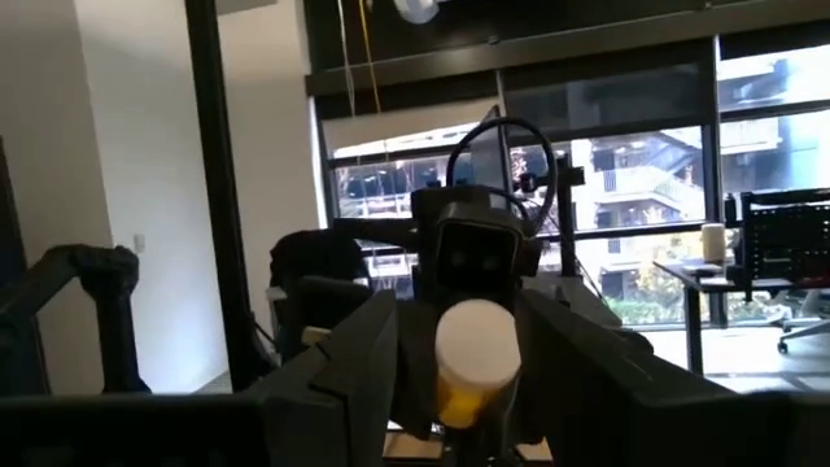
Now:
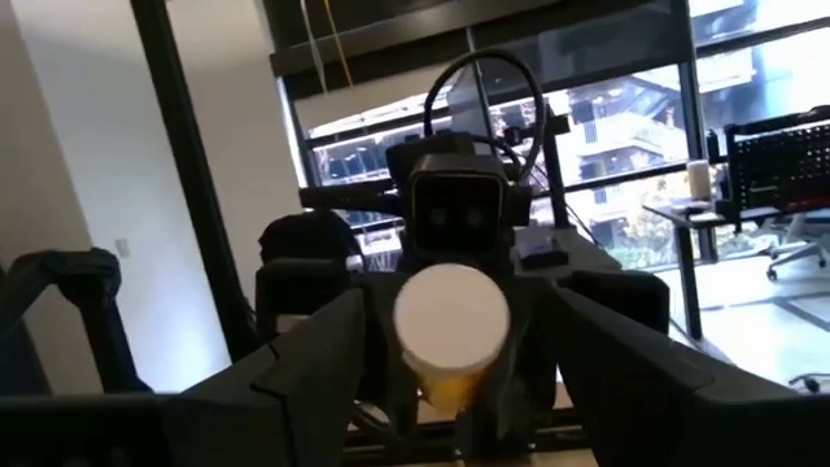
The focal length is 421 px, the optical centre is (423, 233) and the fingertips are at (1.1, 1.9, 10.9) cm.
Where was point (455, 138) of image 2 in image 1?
[474, 189]
